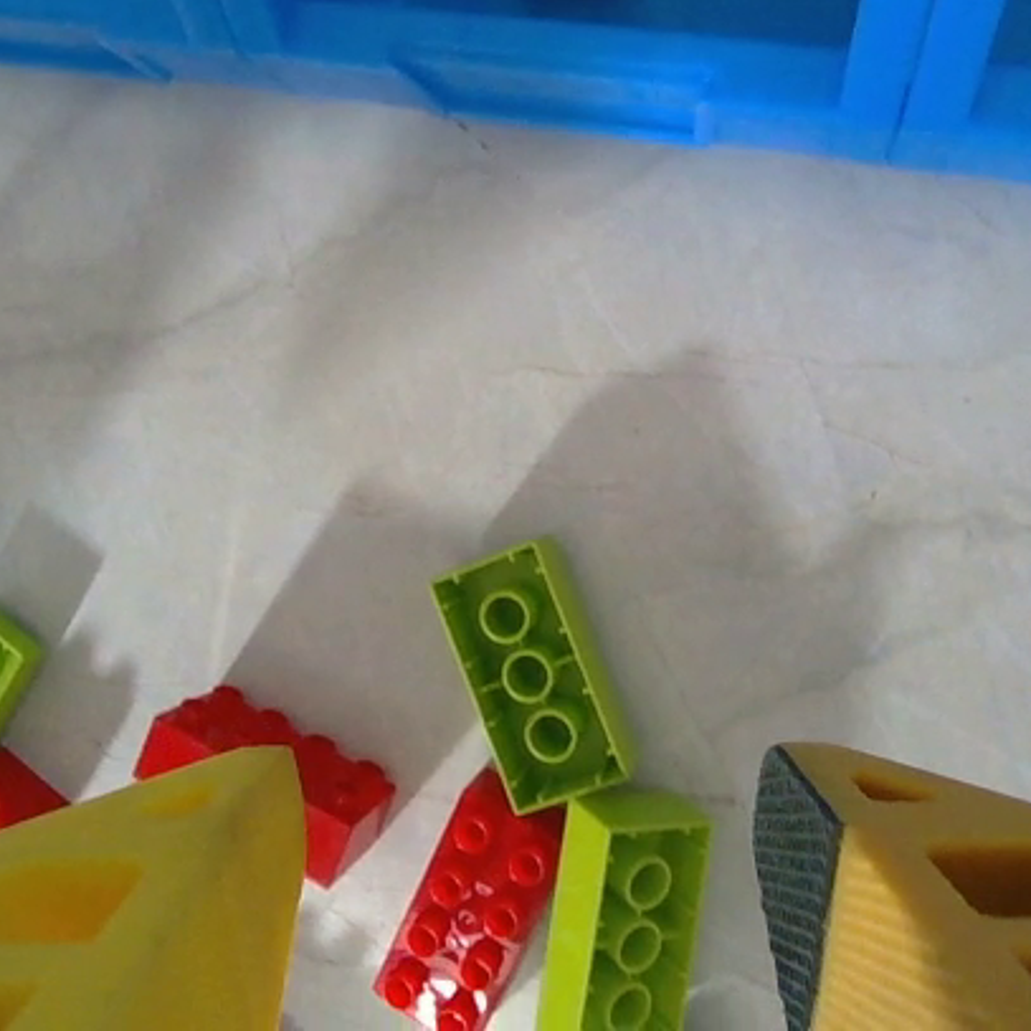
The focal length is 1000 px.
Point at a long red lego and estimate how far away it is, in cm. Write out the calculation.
Pixel: (480, 905)
Edge pixels: (424, 882), (532, 932)
Size in the image = √((532 − 424)² + (932 − 882)²) = 119 px
Real size ≈ 3.0 cm
Distance from the camera = focal length × real size / size in the image = 1000 × 3.0 / 119 = 25.2 cm
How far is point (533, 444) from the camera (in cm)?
27.6
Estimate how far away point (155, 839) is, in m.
0.07
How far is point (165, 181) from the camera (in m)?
0.31
